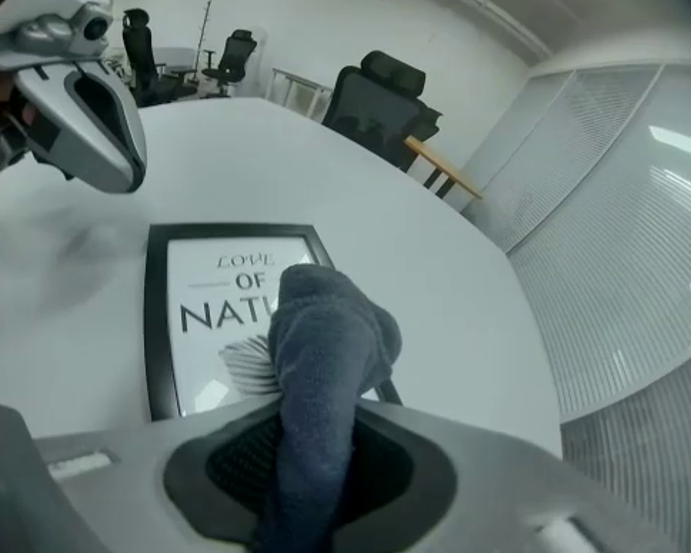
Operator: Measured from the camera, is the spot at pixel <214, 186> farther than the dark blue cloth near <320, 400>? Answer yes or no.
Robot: Yes.
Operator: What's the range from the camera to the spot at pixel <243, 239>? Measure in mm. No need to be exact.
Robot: 176 mm.
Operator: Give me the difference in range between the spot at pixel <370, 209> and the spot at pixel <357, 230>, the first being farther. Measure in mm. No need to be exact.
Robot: 65 mm.
